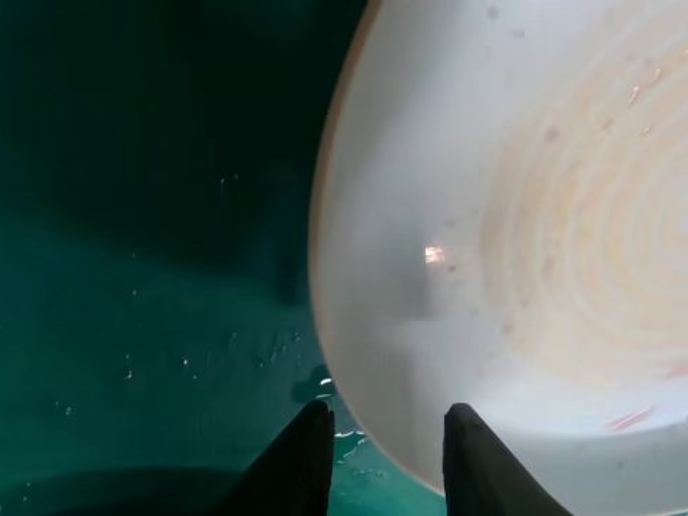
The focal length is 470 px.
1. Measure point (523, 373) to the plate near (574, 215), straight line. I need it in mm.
about 45 millimetres
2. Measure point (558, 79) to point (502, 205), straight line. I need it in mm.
about 28 millimetres
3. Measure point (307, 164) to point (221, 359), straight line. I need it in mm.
about 55 millimetres
